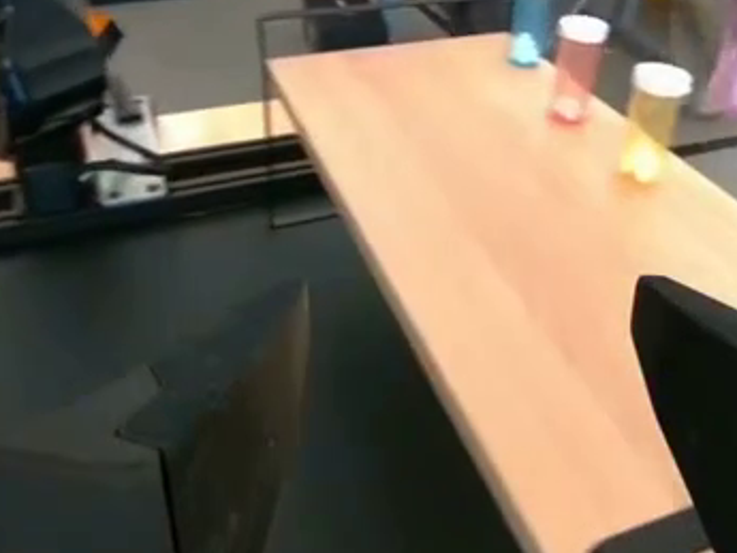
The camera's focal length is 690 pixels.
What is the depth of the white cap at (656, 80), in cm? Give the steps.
True size ≈ 2.9 cm
Edge pixels: (633, 80), (693, 80)
Size in pixels = 693 − 633 = 60 px
Depth = focal length × true size / size in pixels = 690 × 2.9 / 60 = 33.4 cm
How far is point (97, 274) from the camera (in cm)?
50.6
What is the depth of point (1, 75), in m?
0.463
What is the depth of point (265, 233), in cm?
55.7
